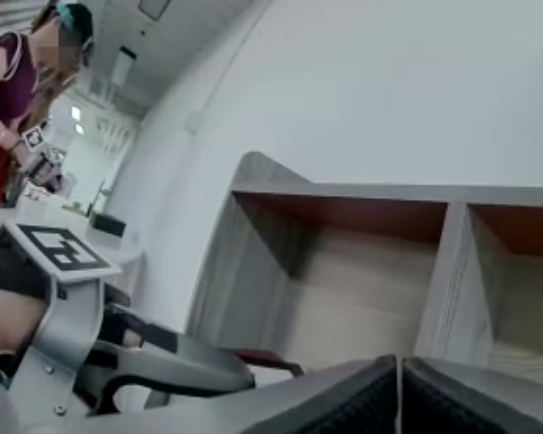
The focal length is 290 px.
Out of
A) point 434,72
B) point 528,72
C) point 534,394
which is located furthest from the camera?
point 434,72

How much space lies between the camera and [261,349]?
44.4 centimetres

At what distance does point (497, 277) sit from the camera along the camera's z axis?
18.8cm

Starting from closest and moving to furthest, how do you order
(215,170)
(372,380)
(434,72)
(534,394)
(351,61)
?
(534,394) → (372,380) → (434,72) → (351,61) → (215,170)

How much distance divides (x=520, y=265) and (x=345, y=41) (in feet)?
2.04

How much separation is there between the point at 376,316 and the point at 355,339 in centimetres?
4.1

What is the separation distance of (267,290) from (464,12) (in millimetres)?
552

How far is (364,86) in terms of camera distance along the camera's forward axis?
0.49 m

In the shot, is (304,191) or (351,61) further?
(351,61)

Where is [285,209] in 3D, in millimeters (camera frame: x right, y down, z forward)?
(17, -10, 396)

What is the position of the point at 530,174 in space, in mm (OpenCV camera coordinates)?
(252, -44, 213)

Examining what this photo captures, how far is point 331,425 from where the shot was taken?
6.5 cm

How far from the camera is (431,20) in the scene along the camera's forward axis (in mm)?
408

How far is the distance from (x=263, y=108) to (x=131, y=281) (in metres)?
1.06

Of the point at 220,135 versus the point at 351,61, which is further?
the point at 220,135

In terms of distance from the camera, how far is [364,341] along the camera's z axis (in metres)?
0.32

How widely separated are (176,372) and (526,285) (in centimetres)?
28.2

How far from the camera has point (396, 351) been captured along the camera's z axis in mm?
280

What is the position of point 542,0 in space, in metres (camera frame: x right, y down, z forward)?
(0.350, -0.325, 0.236)

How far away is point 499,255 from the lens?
18.6 cm

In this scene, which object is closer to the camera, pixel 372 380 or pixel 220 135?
pixel 372 380

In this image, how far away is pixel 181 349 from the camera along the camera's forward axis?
0.609ft

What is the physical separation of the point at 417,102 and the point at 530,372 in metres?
0.38
